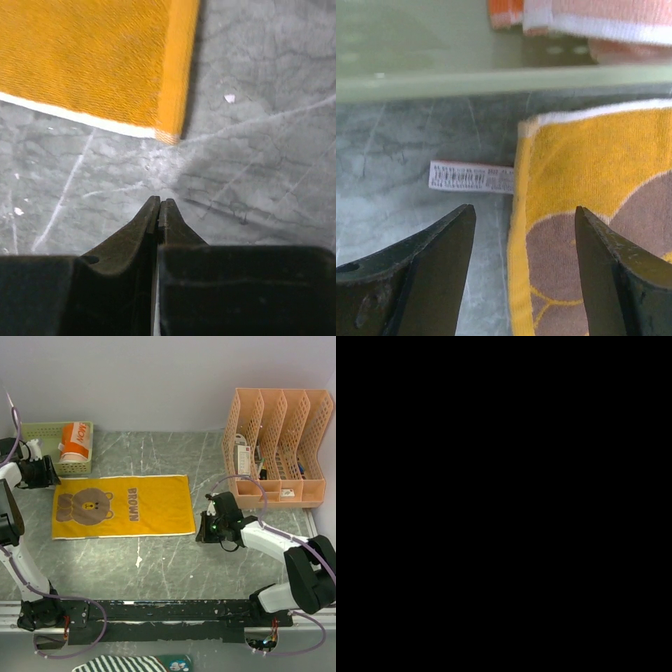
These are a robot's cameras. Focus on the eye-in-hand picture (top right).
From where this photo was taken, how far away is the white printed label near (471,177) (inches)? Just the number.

6.9

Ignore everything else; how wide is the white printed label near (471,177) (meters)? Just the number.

0.016

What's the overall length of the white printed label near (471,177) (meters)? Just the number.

0.047

